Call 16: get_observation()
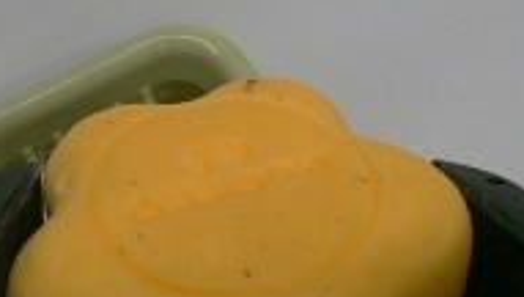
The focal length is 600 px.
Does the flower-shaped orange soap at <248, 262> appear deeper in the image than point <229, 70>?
no
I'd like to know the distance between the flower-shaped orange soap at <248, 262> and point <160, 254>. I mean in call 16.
10 millimetres
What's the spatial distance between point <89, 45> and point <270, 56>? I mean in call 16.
57 millimetres
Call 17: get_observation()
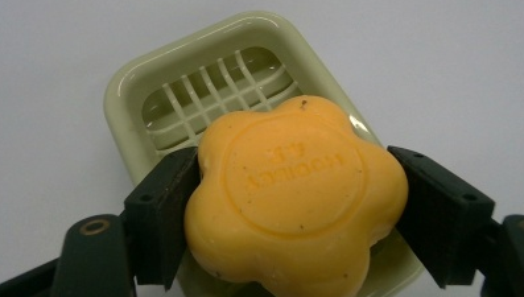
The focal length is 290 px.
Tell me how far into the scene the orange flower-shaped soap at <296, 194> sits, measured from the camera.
66 millimetres
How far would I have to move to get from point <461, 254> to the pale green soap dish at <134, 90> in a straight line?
118 millimetres
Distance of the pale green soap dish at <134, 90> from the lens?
113 millimetres
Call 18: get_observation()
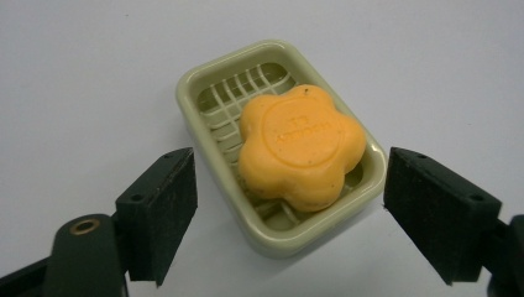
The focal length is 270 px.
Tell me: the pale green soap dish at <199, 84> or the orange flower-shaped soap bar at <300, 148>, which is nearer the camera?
the orange flower-shaped soap bar
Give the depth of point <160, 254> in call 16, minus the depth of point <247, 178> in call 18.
-63 millimetres
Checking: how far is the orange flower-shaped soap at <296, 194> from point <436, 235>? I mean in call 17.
38 millimetres
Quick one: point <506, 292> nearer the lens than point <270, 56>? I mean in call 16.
yes
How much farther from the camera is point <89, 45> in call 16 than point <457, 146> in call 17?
43 millimetres
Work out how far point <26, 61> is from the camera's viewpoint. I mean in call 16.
179 millimetres
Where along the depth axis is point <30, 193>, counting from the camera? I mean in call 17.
126 millimetres
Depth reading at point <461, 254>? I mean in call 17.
67 millimetres
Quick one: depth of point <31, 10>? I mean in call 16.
187 millimetres
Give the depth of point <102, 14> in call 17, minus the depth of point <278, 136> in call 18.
26 millimetres
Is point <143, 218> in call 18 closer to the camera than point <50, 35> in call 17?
yes
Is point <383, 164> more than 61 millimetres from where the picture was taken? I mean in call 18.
yes
